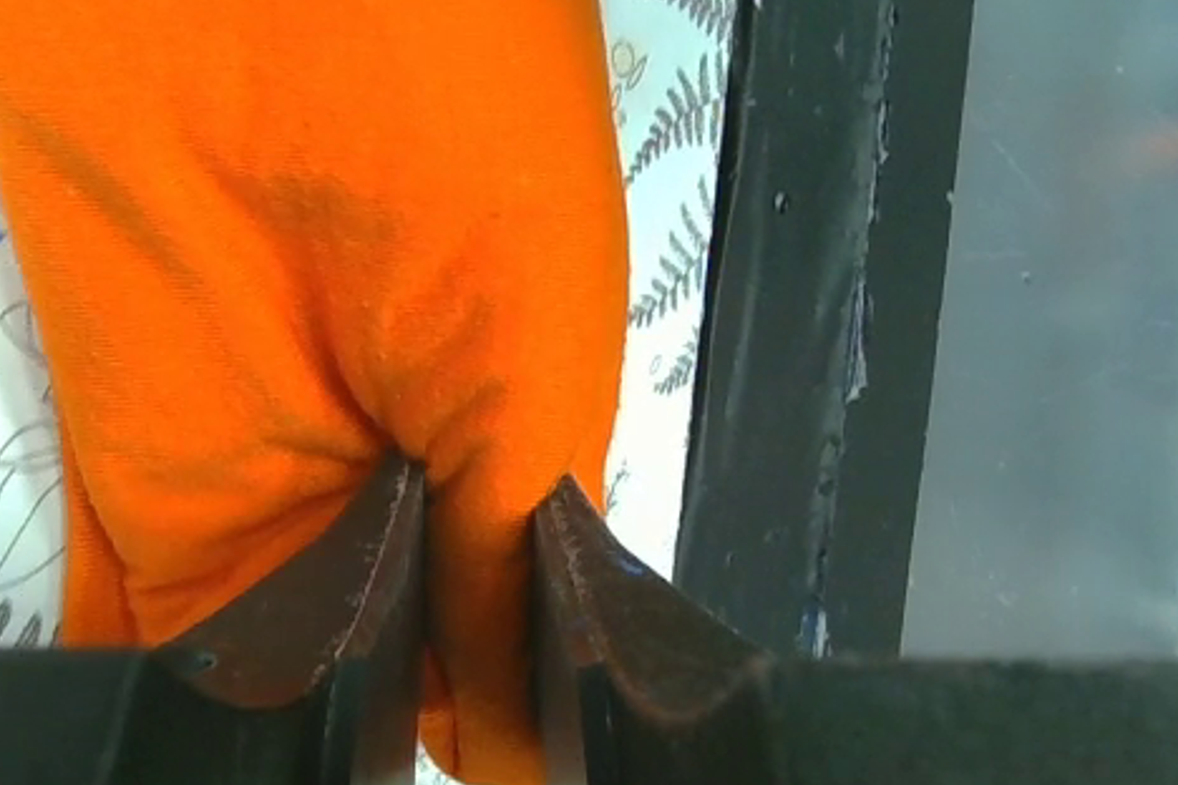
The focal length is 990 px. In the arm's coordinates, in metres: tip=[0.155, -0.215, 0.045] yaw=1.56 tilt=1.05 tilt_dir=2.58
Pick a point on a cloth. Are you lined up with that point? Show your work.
Cloth: at (280, 54)
Spot straight below the gripper: (356, 459)
Gap right in the picture: about -0.039 m
Gap up in the picture: about 0.056 m
Picture right, in the arm's axes = (cos(yaw), sin(yaw)) = (cos(1.56), sin(1.56)) = (0.011, 1.000)
Picture up, in the arm's axes = (-sin(yaw), cos(yaw)) = (-1.000, 0.011)
Move = gap right * picture right + gap up * picture up = -0.039 * (0.011, 1.000) + 0.056 * (-1.000, 0.011) = (-0.056, -0.038) m
New position = tip + move = (0.155, -0.215) + (-0.056, -0.038) = (0.099, -0.253) m
Distance to move = sqrt((-0.056)^2 + (-0.038)^2) = 0.068 m
Lined up (within 0.02 m)? 0.068 >= 0.02, so no
